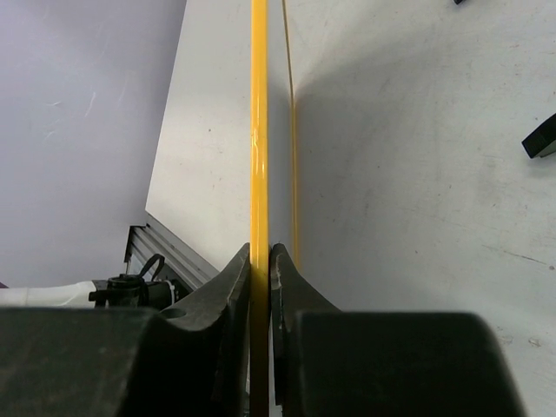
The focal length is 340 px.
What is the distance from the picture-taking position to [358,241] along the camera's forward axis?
12.90 inches

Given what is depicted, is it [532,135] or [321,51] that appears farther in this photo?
[321,51]

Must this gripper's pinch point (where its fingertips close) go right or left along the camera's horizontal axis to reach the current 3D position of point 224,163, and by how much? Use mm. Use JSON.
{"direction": "left", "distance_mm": 79}

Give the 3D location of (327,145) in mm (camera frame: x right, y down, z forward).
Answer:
(54, -75, 374)

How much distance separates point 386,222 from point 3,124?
0.743m

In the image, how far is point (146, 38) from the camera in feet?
2.519

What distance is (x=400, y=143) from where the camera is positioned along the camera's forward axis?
0.303 meters

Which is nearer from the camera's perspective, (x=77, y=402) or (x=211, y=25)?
(x=77, y=402)

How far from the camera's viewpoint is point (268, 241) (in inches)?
4.75

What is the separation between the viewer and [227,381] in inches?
2.91

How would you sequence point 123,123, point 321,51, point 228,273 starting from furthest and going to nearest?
point 123,123 → point 321,51 → point 228,273

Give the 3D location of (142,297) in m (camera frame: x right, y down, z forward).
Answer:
(-0.222, 0.137, 0.552)

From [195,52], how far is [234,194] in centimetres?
36.2

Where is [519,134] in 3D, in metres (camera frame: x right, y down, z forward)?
(0.167, -0.055, 0.232)

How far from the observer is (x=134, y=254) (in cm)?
84.2

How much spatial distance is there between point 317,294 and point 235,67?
53.1 cm

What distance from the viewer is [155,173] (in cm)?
79.1

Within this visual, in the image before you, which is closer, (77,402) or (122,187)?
(77,402)

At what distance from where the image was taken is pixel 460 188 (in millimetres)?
259

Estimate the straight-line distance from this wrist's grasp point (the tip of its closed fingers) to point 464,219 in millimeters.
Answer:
181

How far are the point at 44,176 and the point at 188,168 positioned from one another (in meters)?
0.330

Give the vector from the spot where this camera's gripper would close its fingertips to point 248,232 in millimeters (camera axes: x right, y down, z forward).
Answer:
(-35, 9, 321)

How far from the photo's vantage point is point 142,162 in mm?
830

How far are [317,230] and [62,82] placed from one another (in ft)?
2.143

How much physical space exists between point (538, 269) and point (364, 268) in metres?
0.135

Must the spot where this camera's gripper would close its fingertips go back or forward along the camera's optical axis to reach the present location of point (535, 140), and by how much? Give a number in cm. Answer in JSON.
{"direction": "forward", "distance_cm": 5.4}

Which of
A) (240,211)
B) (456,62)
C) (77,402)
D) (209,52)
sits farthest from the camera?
(209,52)
